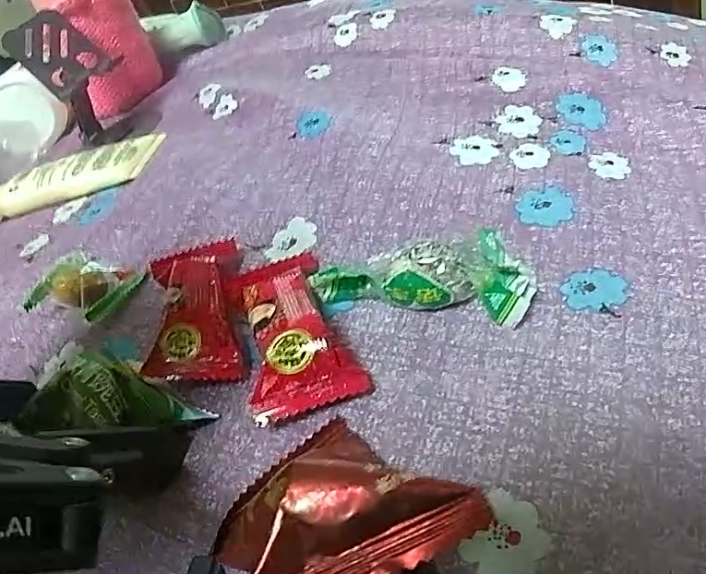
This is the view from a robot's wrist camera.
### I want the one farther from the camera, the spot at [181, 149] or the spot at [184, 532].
spot at [181, 149]

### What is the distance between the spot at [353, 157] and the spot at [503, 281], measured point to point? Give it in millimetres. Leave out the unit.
120

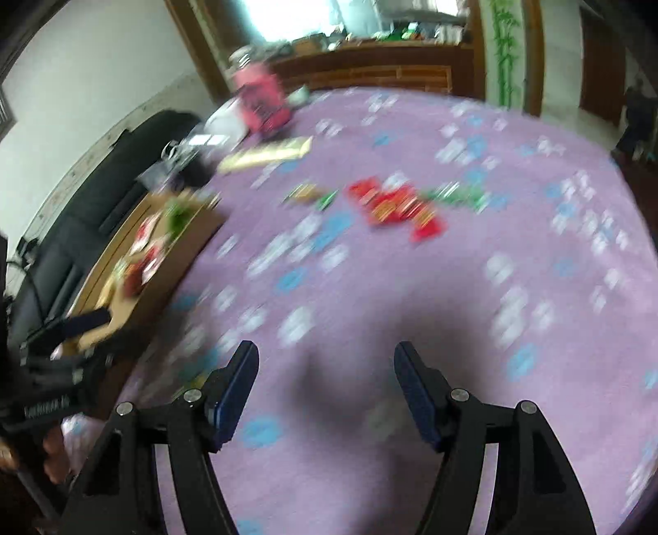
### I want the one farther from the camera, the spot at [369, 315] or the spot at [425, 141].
spot at [425, 141]

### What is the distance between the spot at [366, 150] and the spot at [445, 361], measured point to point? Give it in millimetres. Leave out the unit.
272

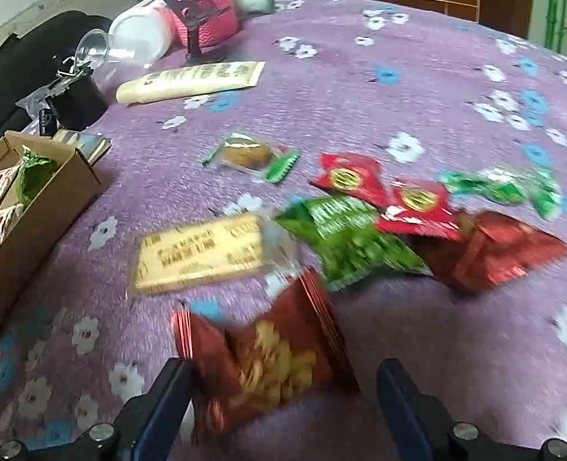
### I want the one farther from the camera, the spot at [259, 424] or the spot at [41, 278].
spot at [41, 278]

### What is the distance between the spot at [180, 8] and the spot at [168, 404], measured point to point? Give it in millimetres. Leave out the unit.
350

